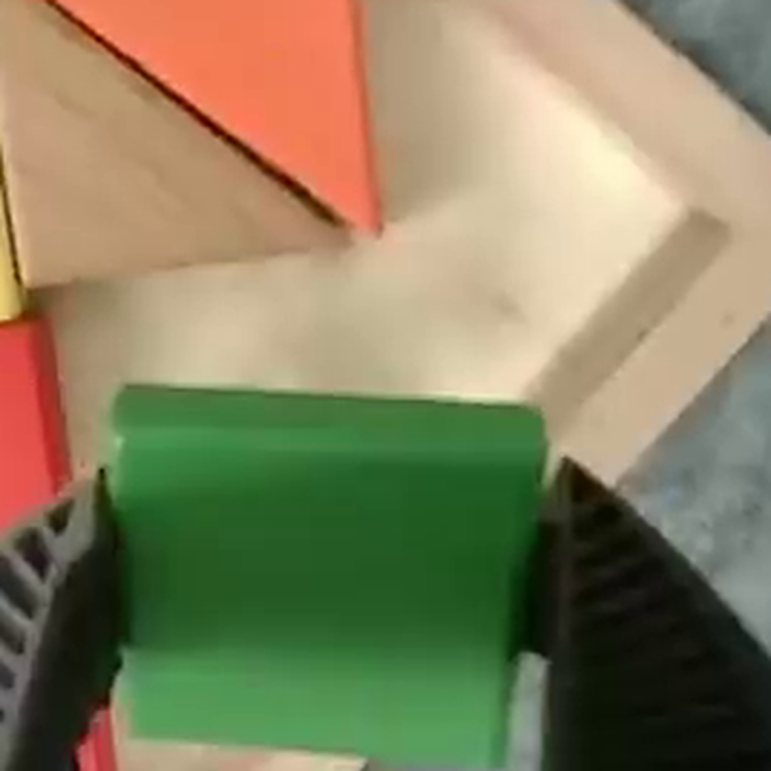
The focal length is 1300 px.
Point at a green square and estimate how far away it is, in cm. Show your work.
Pixel: (323, 611)
Edges: (121, 562), (526, 588)
Span in pixels = sqrt((526 - 121)^2 + (588 - 562)^2) = 406 px
True span ≈ 3.4 cm
Depth = focal length * true span / span in pixels = 1300 * 3.4 / 406 = 10.9 cm
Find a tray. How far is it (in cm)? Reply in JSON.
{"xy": [769, 211], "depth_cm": 13.3}
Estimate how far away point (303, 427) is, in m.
0.108
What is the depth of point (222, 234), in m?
0.132
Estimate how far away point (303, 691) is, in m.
0.116
